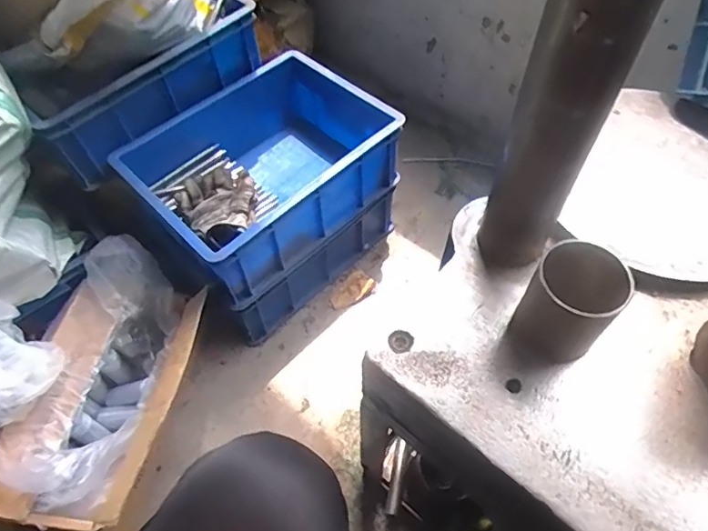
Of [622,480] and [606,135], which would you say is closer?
[622,480]

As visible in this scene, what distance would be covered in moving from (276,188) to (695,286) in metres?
0.709

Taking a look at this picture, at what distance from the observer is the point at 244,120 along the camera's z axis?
38.28 inches

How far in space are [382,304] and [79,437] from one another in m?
0.539

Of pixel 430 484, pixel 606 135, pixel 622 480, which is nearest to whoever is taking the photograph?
pixel 622 480

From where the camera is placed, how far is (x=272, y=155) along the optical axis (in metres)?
1.019

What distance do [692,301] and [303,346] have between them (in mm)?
632

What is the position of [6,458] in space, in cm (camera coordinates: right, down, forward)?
(-48.7, 27.1, 73.4)

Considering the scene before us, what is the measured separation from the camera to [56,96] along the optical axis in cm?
87.1

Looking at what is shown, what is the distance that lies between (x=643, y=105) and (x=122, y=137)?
74.6cm

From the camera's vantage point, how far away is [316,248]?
2.942 feet

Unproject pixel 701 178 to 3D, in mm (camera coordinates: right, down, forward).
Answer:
(360, -90, 527)

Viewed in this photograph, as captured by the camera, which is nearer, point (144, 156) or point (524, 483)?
point (524, 483)

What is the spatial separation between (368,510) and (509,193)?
557 mm

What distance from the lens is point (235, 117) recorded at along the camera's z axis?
960mm

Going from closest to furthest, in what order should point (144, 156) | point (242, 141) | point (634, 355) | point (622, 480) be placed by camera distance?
point (622, 480), point (634, 355), point (144, 156), point (242, 141)

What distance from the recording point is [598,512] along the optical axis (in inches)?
14.91

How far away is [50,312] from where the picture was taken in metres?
0.903

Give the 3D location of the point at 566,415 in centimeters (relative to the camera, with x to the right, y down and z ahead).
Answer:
(17.4, 12.2, 41.9)

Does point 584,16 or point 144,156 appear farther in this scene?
point 144,156

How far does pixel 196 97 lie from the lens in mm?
895

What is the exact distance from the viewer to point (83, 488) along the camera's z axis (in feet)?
2.295

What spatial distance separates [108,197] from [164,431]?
17.40 inches
